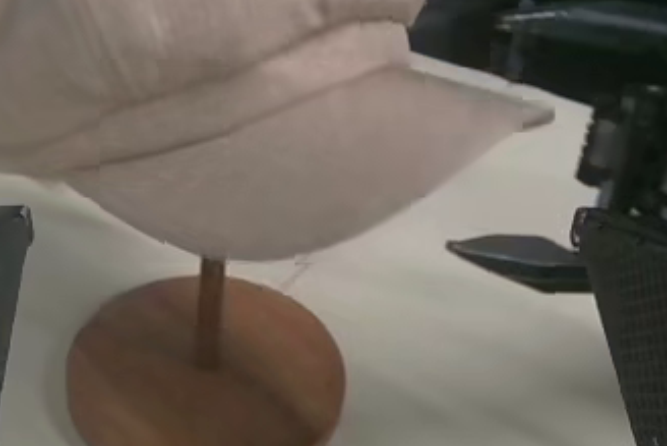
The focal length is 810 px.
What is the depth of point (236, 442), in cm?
35.0
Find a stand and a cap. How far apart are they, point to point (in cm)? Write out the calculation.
Stand: pixel (202, 383), depth ≈ 37.8 cm
Cap: pixel (190, 25), depth ≈ 21.7 cm
Offset in the image plane ≈ 14.0 cm
Depth offset = 37.8 - 21.7 = 16.1 cm
Distance = √(offset in the image plane² + depth offset²) = √(14.0² + 16.1²) = 21.3 cm
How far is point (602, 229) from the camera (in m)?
0.098
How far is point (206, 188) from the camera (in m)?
0.241
